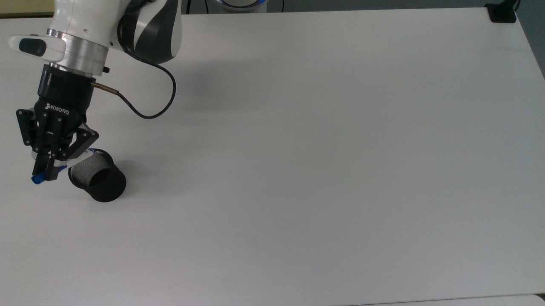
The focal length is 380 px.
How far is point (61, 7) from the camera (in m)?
0.550
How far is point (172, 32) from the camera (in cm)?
65.0
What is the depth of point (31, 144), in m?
0.601
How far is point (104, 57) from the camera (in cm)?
59.4
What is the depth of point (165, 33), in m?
0.641
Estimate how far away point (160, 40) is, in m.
0.642
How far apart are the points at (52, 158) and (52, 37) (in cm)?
18.5
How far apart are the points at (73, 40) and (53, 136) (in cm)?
15.1
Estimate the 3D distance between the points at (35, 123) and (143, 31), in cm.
23.0
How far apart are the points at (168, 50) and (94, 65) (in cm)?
13.2
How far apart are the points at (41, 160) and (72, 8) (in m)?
0.241
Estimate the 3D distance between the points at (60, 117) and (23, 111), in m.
0.070
